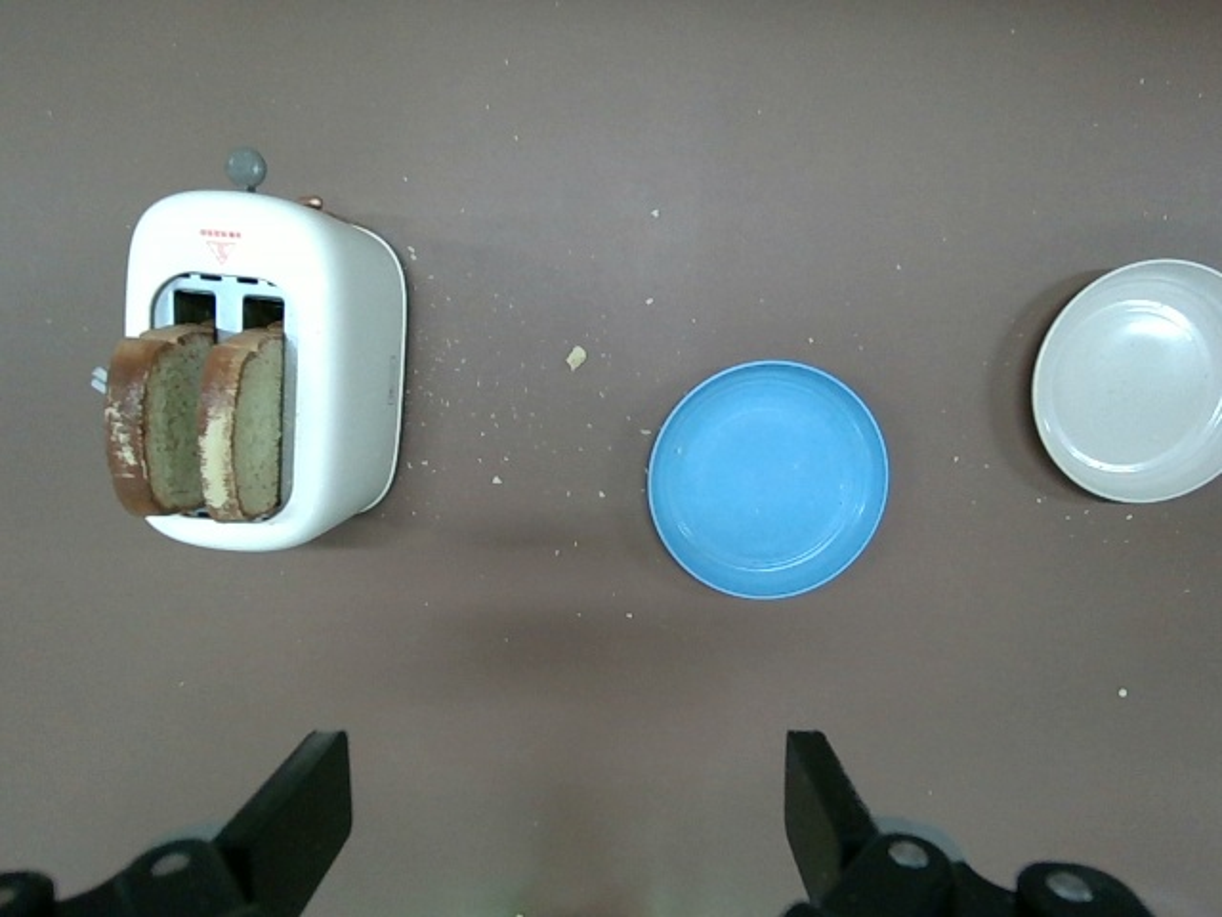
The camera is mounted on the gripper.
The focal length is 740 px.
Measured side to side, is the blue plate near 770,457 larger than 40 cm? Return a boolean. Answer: false
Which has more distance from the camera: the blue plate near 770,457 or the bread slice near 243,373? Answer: blue plate
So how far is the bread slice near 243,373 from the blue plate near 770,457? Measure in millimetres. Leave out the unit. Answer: 403
